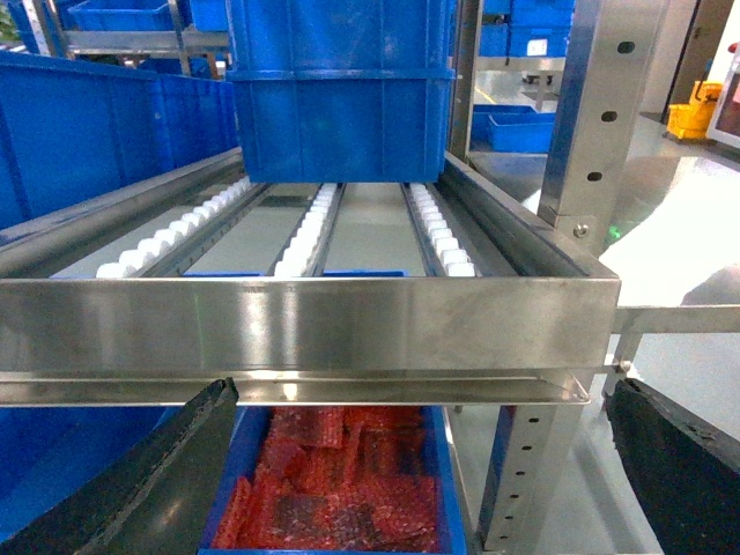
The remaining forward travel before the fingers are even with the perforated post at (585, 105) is 30.7 cm.
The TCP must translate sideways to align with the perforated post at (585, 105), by 14.6 cm to the right.
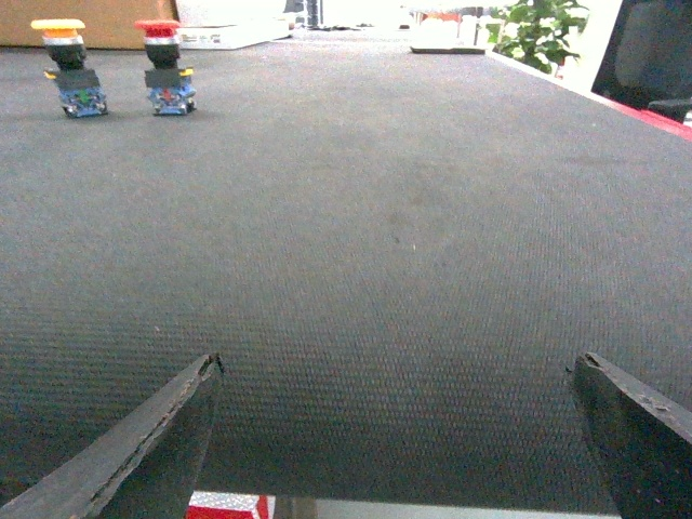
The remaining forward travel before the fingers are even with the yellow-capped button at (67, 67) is 33.6 cm.
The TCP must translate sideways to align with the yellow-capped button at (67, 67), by 26.5 cm to the left.
